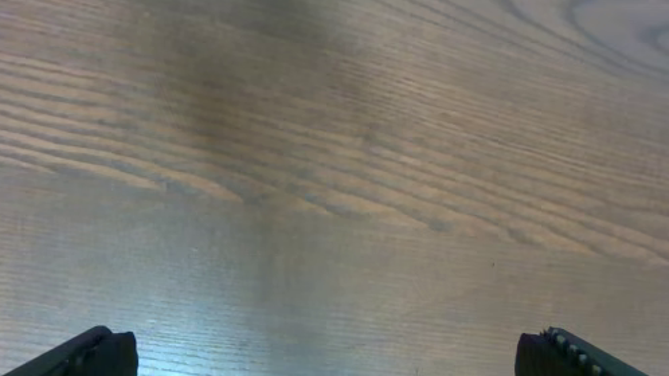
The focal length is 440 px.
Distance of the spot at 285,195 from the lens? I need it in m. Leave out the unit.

0.354

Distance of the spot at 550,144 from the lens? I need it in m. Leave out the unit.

0.428

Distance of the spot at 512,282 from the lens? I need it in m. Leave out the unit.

0.398

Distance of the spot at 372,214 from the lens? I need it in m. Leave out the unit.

0.371

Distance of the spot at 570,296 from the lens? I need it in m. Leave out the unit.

0.412

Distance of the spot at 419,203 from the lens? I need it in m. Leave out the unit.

0.383

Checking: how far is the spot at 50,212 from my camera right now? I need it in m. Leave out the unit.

0.308

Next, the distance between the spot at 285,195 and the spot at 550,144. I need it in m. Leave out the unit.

0.266

